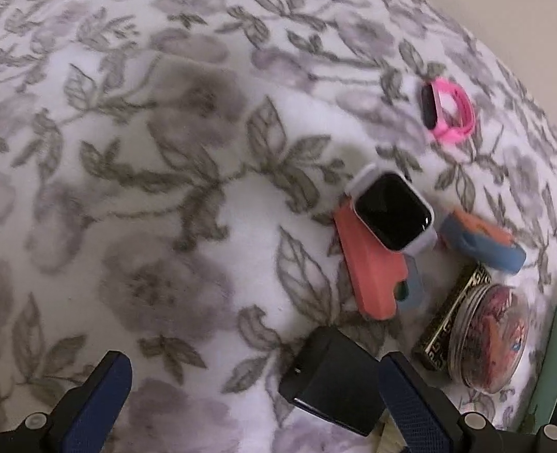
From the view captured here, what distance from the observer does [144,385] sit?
0.469 feet

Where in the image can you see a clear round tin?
(492, 335)

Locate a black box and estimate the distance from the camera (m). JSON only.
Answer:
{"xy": [331, 387], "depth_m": 0.134}

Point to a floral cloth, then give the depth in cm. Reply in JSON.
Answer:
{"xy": [161, 232], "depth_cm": 17.0}

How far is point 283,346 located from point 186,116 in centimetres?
15.5

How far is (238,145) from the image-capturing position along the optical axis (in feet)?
0.639

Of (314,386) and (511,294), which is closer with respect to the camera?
(314,386)

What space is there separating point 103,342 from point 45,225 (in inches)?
3.25

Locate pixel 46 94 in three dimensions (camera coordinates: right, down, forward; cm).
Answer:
(-17.8, -11.2, 18.6)

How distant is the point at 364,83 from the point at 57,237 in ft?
0.810

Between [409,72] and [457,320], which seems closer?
[457,320]

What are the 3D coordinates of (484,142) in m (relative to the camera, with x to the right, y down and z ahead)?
(0.192, -0.084, 0.244)

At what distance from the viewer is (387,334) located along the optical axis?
176 mm

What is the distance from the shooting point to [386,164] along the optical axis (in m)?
0.211

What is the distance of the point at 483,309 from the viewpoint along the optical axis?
0.497ft

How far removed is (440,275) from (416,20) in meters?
0.297

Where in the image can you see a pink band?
(450,110)

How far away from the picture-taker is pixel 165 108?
0.195m

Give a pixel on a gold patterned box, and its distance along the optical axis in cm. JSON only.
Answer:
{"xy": [450, 320], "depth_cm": 17.1}

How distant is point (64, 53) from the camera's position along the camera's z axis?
201 mm

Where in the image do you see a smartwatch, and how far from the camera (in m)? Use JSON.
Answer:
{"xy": [393, 211], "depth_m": 0.158}

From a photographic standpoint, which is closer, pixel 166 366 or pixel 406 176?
pixel 166 366

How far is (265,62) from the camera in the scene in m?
0.224
